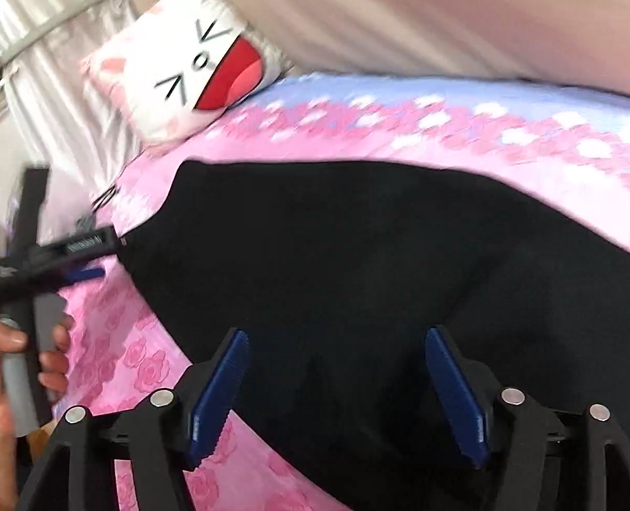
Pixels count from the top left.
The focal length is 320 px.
[INFO] range delta the cat-face pillow located at (189,68) minus the bed located at (153,370): 12.0 inches
[INFO] range the cat-face pillow located at (189,68) to the bed located at (153,370): 22.1 inches
[INFO] the spot at (277,3) distance from the black pants located at (387,266): 20.7 inches
[INFO] the black pants located at (387,266) camera distance: 7.8 inches
[INFO] the spot at (473,364) z-depth: 3.4 inches
[INFO] camera depth of the spot at (407,243): 8.1 inches
[INFO] the spot at (237,369) depth: 4.1 inches
